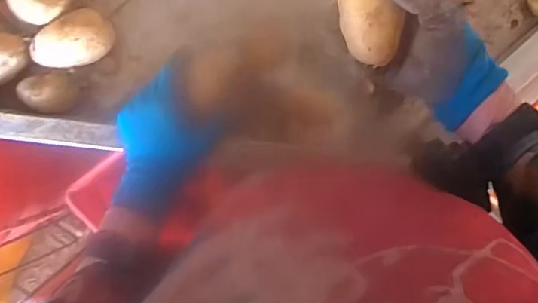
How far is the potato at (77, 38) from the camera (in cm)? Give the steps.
Opposite edges: (30, 53), (113, 28)
Real size ≈ 9.1 cm
Size in the image = √((113 - 30)² + (53 - 28)²) = 87 px
Focal length ≈ 470 px
Depth = focal length × real size / size in the image = 470 × 9.1 / 87 = 49.2 cm
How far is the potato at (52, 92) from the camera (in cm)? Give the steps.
Opposite edges: (15, 92), (81, 92)
Real size ≈ 7.1 cm
Size in the image = 81 - 15 = 66 px
Depth = focal length × real size / size in the image = 470 × 7.1 / 66 = 50.6 cm
